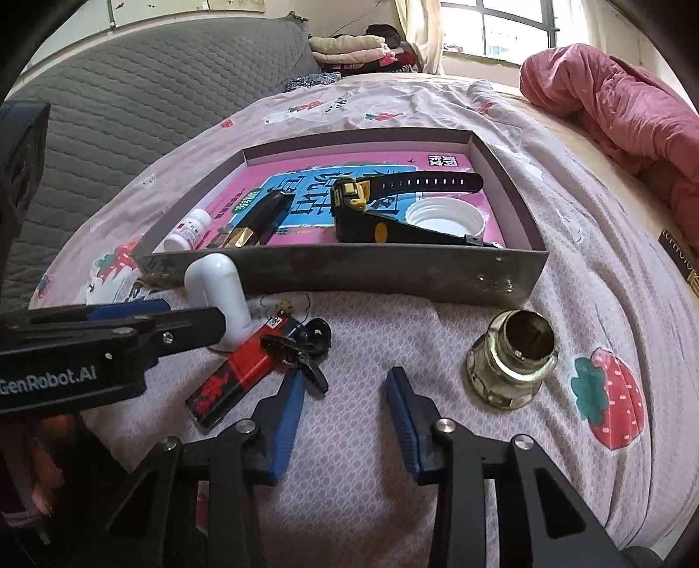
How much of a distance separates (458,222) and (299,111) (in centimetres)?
59.3

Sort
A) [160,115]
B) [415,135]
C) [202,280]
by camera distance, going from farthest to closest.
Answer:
1. [160,115]
2. [415,135]
3. [202,280]

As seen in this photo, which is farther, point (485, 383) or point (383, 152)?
point (383, 152)

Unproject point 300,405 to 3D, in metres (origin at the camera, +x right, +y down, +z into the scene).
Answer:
(-0.020, 0.042, 0.108)

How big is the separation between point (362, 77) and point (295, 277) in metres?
1.637

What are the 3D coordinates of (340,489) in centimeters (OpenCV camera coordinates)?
(-0.3, 7.6, 9.2)

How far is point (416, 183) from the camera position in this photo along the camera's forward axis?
19.2 centimetres

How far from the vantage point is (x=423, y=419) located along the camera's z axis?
0.258 feet

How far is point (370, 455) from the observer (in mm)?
100

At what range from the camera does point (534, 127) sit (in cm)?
28.6

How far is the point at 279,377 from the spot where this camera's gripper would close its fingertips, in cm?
3.6

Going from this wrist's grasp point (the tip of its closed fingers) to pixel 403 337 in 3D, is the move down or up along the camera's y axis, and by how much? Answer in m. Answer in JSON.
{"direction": "up", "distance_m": 0.021}

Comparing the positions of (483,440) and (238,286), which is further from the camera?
(238,286)

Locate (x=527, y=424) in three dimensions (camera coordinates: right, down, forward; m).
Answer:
(0.084, 0.056, 0.096)

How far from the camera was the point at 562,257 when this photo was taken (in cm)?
13.8

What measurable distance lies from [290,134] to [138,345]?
1.544 ft

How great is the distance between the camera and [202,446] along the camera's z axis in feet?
0.205

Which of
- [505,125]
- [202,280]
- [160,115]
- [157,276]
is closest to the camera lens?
[202,280]

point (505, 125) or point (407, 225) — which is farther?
point (505, 125)

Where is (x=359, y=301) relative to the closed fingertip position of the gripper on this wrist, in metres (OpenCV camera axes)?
(0.006, -0.039, 0.019)

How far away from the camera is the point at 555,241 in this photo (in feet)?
0.492

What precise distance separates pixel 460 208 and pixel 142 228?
0.382 metres

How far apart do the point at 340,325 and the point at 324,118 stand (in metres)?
0.481

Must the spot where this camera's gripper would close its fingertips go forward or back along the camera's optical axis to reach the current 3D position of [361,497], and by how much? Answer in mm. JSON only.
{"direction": "back", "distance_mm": 40}

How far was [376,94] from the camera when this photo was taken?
538mm

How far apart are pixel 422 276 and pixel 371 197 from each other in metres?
0.089

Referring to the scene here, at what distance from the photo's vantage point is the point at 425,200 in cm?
16.5
